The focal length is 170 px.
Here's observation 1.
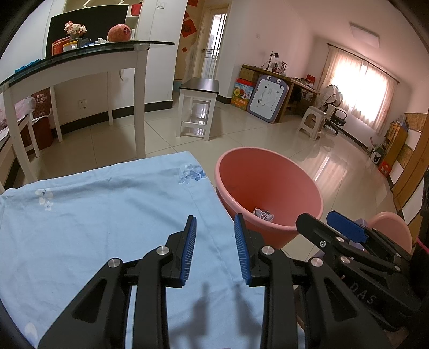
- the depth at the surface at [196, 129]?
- 159.0 centimeters
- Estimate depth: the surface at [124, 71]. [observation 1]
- 124.9 centimeters
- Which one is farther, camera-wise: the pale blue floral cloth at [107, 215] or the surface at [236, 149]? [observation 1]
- the surface at [236, 149]
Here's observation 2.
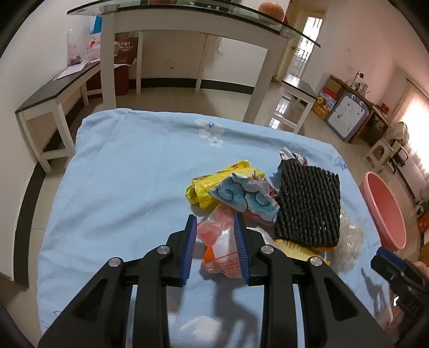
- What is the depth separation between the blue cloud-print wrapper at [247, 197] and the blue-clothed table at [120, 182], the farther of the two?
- 2.6 centimeters
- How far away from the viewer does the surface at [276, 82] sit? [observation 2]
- 264.7 centimeters
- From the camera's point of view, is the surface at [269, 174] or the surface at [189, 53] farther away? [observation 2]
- the surface at [189, 53]
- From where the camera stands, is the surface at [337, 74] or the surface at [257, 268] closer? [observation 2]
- the surface at [257, 268]
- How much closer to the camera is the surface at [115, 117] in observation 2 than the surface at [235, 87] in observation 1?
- 220.9 centimeters
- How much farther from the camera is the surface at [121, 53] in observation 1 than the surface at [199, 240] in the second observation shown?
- 25.8 centimeters
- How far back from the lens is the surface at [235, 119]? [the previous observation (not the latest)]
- 204.2 centimeters
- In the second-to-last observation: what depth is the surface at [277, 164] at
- 37.4 centimeters
